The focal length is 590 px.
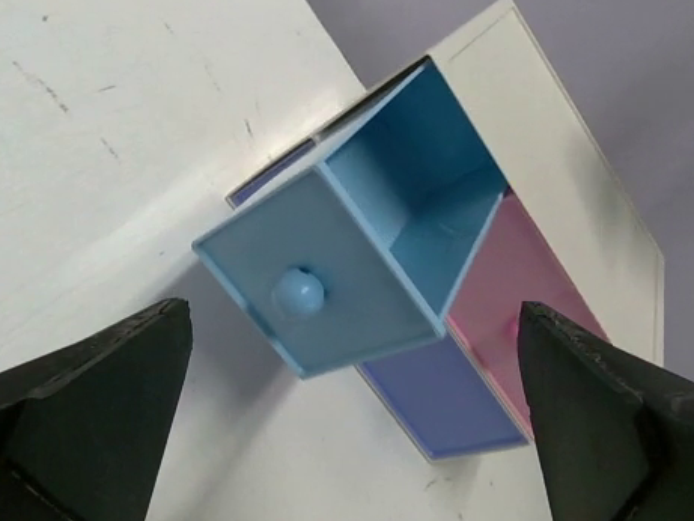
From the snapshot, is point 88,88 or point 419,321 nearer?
point 419,321

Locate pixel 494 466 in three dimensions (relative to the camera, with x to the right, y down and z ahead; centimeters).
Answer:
(11.6, 16.1, 46.1)

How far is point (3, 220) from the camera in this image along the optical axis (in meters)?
0.264

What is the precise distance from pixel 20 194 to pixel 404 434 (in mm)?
270

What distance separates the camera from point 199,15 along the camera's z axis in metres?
0.405

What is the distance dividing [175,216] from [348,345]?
0.153 m

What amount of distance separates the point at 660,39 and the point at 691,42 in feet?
0.079

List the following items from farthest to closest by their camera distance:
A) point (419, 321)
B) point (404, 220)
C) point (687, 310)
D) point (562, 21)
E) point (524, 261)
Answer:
point (687, 310)
point (562, 21)
point (404, 220)
point (524, 261)
point (419, 321)

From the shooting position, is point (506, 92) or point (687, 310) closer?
point (506, 92)

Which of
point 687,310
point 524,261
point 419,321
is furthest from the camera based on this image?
point 687,310

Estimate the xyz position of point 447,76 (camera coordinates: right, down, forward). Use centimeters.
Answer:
(4.6, -8.5, 26.7)

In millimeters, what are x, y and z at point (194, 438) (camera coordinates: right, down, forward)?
(-74, 87, 292)

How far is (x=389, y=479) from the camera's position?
37.5cm

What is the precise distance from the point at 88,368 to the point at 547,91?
0.349 m

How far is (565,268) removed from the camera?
0.289 metres

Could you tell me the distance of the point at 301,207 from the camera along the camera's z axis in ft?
0.658

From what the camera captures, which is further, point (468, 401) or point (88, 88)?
point (468, 401)

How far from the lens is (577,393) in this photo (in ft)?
0.340

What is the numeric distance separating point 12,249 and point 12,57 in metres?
0.102

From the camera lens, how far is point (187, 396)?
29.7 cm

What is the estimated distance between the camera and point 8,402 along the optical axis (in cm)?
8.4

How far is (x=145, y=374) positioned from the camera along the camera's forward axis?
0.407 feet

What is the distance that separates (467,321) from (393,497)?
126 mm
